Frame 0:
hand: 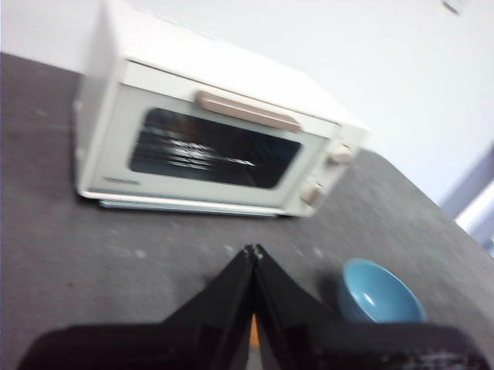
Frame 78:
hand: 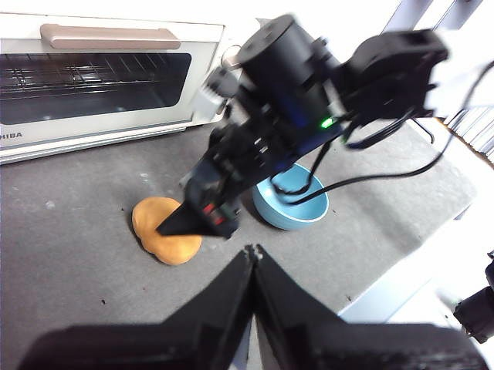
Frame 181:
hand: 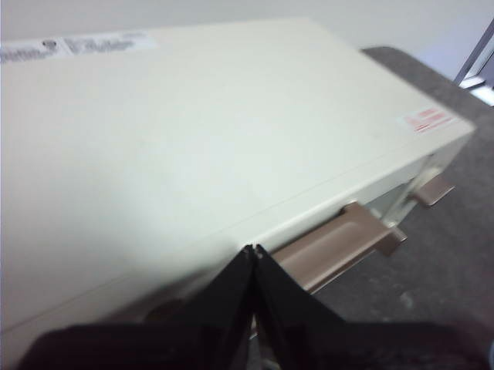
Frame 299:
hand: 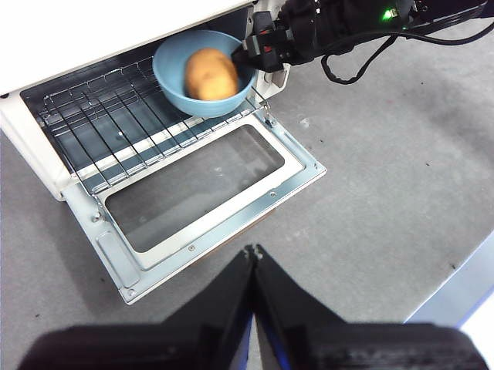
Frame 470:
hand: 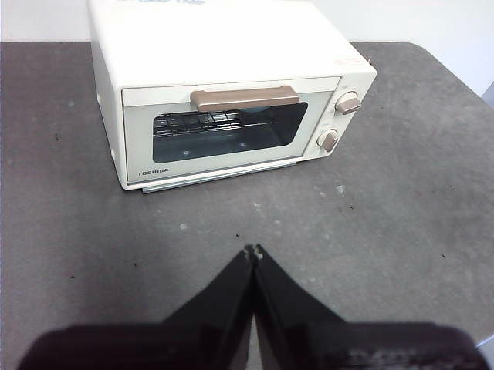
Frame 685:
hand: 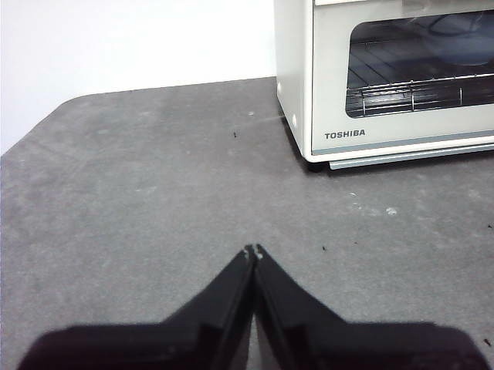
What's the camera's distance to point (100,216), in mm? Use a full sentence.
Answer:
The estimated depth of point (100,216) from the camera is 366 millimetres.
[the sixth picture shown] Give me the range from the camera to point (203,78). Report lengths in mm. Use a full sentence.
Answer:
Relative to the camera, point (203,78) sits at a depth of 733 millimetres.
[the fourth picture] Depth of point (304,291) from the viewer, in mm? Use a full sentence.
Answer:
Looking through the camera, point (304,291) is about 92 millimetres away.
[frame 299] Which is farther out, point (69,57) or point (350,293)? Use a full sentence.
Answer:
Depth comparison of point (69,57) and point (350,293): the farther is point (350,293).
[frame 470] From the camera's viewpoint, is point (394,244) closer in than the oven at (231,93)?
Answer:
No
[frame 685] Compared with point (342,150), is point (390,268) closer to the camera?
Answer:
Yes
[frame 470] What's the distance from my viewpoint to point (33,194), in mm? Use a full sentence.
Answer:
The distance from the camera to point (33,194) comes out to 488 millimetres.
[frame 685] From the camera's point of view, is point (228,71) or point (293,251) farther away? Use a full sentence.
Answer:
As for point (293,251) and point (228,71), the farther away is point (228,71).
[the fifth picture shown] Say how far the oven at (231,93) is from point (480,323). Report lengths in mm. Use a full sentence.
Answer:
The vector from the oven at (231,93) to point (480,323) has a length of 487 millimetres.
